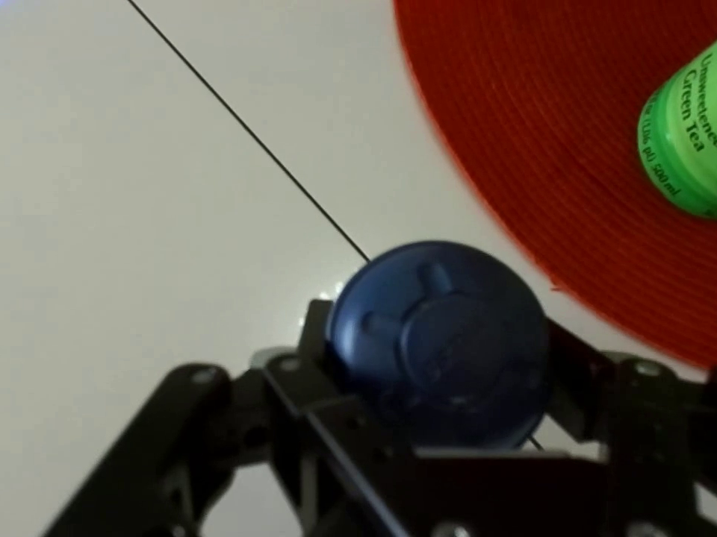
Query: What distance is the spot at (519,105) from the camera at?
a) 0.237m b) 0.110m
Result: a
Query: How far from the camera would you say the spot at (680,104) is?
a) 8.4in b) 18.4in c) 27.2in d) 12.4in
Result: a
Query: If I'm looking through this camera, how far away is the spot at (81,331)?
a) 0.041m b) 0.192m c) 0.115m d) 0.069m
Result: b
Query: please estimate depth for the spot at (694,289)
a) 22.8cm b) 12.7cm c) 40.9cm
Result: a
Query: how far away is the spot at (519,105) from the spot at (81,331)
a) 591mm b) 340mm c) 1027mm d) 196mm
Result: d
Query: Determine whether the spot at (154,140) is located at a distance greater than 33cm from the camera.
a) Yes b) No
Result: b
